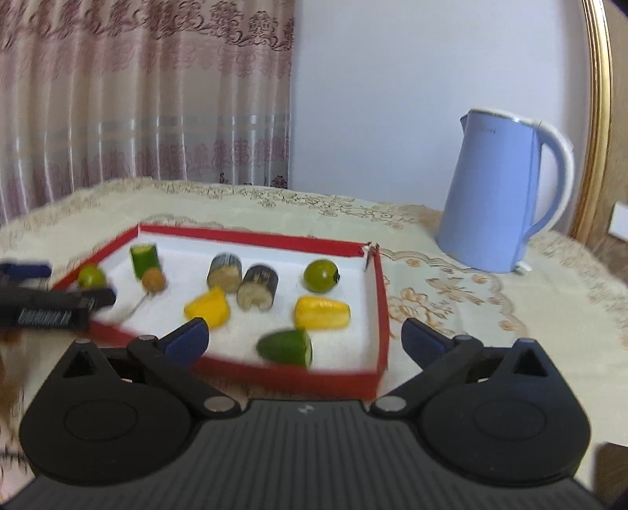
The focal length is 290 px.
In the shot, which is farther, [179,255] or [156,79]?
[156,79]

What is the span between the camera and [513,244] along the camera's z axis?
1.140 feet

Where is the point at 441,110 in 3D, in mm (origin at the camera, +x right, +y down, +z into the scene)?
(499, -504, 905)

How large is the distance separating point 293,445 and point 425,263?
37.5 cm

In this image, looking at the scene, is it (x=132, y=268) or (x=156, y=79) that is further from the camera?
(x=156, y=79)

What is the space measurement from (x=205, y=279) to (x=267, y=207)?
25.9 cm

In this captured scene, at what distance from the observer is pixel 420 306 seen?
0.29 meters

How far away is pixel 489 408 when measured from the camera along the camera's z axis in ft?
0.15

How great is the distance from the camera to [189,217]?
485 millimetres

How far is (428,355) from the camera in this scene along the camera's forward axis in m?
0.10

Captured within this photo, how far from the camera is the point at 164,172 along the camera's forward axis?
1025mm

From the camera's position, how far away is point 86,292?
167mm

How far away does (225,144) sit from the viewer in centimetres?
116.5

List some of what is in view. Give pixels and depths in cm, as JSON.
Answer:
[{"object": "kettle", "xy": [506, 192], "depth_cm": 32.9}]

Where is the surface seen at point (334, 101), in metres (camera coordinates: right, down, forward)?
(0.126, -0.637, 1.153)

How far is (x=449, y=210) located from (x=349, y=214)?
191 millimetres

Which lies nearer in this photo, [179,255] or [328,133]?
[179,255]

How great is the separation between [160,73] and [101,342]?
104.2cm
